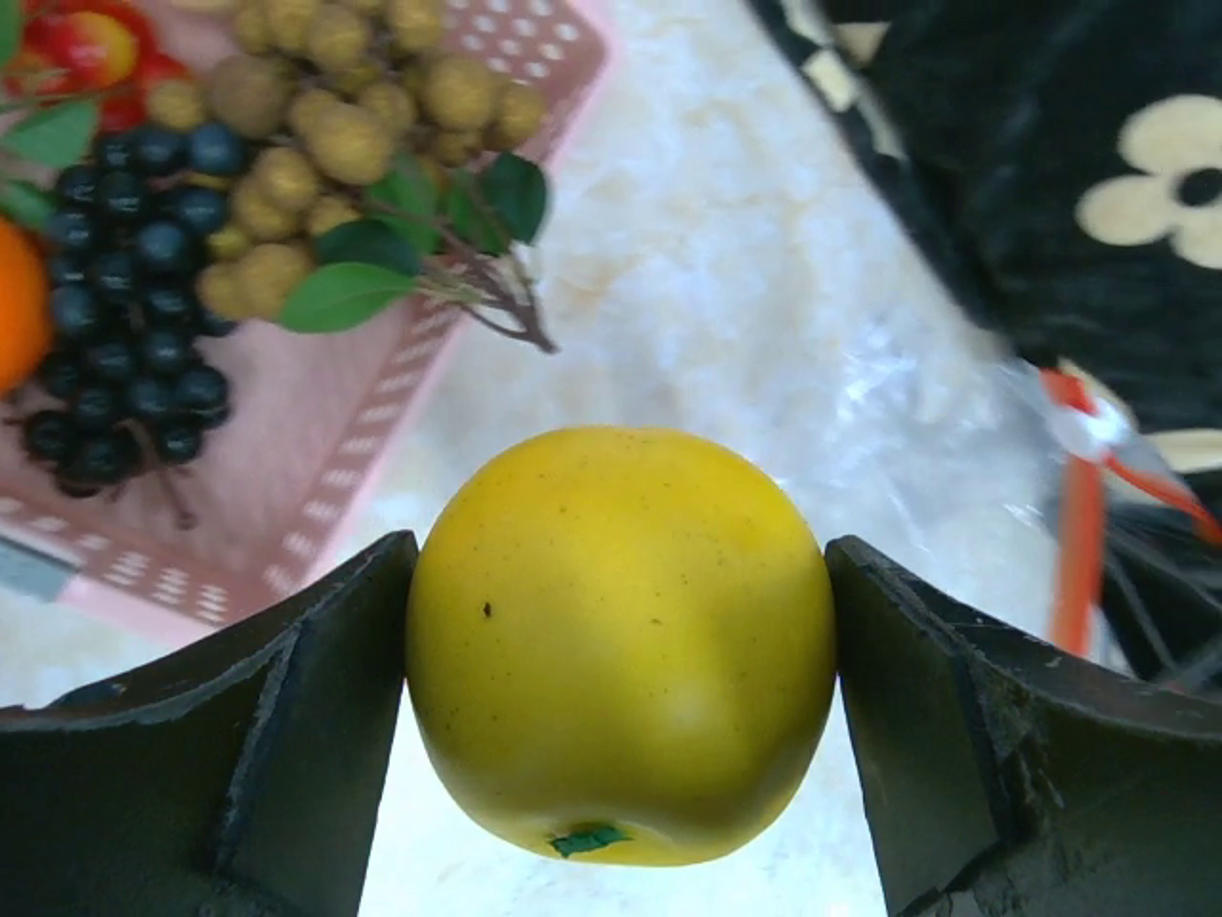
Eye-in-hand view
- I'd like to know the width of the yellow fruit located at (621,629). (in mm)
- roughly 68 mm
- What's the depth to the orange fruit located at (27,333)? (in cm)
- Estimated at 25.2 cm.
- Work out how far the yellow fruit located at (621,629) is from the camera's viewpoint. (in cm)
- Estimated at 10.4 cm.
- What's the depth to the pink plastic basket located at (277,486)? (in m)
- It's 0.323 m away.
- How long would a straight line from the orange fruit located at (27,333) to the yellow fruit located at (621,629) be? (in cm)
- Around 26.0 cm, point to point.
